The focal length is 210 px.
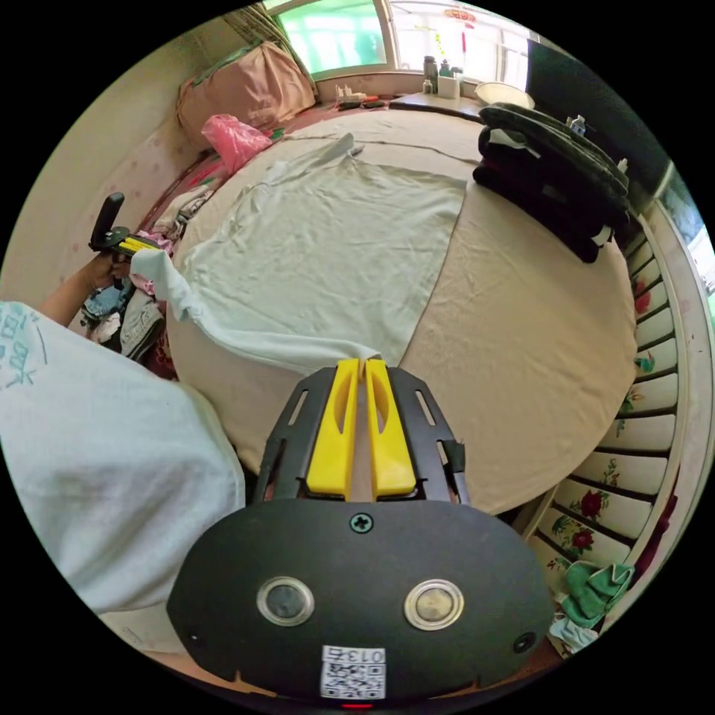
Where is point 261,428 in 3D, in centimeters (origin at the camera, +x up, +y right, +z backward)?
(-9.1, -13.1, -26.5)

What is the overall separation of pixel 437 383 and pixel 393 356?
0.207ft

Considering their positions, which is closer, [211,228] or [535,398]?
[535,398]

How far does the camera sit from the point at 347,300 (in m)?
0.274

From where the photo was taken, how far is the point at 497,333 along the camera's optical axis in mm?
239

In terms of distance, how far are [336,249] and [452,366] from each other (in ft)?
0.786

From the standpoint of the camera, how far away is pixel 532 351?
8.86 inches

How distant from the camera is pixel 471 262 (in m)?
0.264

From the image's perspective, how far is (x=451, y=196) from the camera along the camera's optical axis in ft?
0.973

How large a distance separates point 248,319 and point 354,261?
0.185m

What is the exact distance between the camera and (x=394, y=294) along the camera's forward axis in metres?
0.265

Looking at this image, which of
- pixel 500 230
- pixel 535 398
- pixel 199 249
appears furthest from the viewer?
pixel 199 249

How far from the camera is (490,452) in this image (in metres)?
0.212

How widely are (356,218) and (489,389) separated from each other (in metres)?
0.333

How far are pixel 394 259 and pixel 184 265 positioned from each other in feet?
1.566

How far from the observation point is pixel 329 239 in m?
0.304

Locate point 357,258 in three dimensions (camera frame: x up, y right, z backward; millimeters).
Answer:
(154, 2, -286)

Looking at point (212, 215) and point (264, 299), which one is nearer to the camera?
point (264, 299)

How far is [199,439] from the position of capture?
219mm

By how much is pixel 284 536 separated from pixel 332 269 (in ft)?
1.008

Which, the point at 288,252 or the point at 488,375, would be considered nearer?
the point at 488,375

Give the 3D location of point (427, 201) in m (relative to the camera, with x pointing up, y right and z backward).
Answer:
(0.292, 0.131, -0.301)

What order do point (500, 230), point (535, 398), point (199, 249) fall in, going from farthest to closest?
1. point (199, 249)
2. point (500, 230)
3. point (535, 398)
